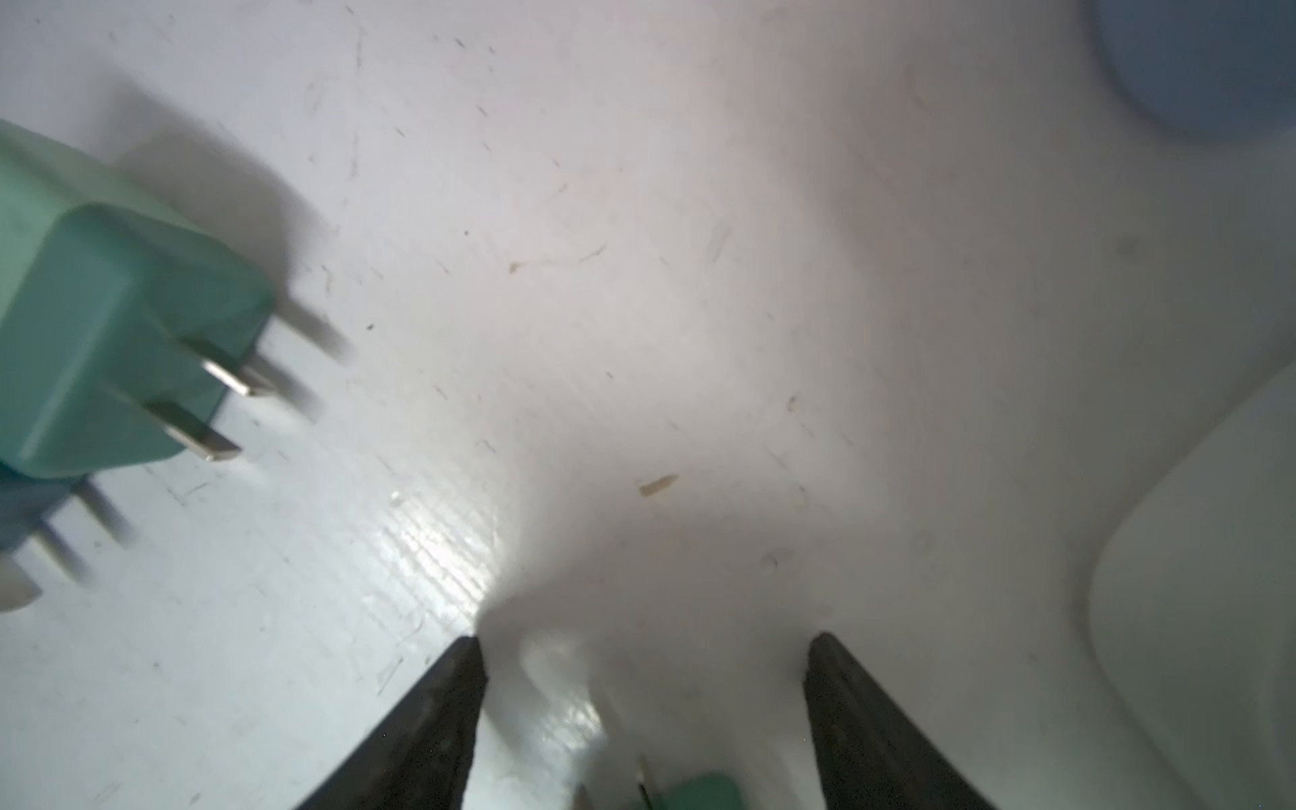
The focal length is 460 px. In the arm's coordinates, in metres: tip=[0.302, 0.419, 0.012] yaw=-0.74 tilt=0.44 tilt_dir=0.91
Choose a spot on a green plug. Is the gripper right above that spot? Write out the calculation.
Green plug: at (137, 308)
Where the gripper would land: (641, 649)
Error right in the picture ≈ -0.079 m
Error up in the picture ≈ 0.064 m
Picture right, in the arm's axes = (cos(yaw), sin(yaw)) = (cos(-0.74), sin(-0.74)) = (0.738, -0.674)
Picture up, in the arm's axes = (-sin(yaw), cos(yaw)) = (0.674, 0.738)
Move = error right * picture right + error up * picture up = -0.079 * (0.738, -0.674) + 0.064 * (0.674, 0.738) = (-0.015, 0.100) m
Goal = tip + move = (0.302, 0.419) + (-0.015, 0.100) = (0.287, 0.519) m
Length of the move = sqrt((-0.015)^2 + 0.100^2) = 0.101 m
Lined up (within 0.02 m)? 0.101 >= 0.02, so no
